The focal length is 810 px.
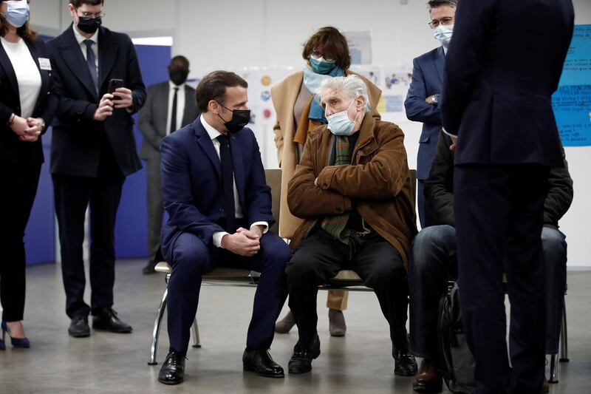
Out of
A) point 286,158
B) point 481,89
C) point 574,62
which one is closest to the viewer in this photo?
point 481,89

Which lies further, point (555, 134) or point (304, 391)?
point (304, 391)

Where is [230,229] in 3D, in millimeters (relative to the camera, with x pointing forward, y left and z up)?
(3725, 300, -149)

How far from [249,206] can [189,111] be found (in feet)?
12.6

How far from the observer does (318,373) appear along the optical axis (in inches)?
140

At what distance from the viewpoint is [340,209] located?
11.7 ft

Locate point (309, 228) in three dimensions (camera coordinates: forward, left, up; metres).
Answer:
(3.71, -0.06, -0.14)

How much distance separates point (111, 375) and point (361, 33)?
520 cm

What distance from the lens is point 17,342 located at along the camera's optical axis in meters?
4.18

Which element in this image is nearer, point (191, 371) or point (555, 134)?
point (555, 134)

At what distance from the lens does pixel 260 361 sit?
352 cm

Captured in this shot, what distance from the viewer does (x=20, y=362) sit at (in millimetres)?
3836

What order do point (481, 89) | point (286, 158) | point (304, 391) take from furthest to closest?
1. point (286, 158)
2. point (304, 391)
3. point (481, 89)

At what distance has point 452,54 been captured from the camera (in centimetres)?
262

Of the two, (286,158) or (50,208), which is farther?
(50,208)

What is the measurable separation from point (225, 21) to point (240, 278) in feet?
16.9

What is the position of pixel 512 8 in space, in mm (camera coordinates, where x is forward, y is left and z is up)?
(2562, -683, 594)

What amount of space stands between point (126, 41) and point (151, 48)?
4.11 metres

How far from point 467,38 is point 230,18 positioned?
603 centimetres

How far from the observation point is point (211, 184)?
373cm

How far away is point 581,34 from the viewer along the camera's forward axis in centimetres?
743

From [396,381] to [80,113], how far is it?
2.23 m

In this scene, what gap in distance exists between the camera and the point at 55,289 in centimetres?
647
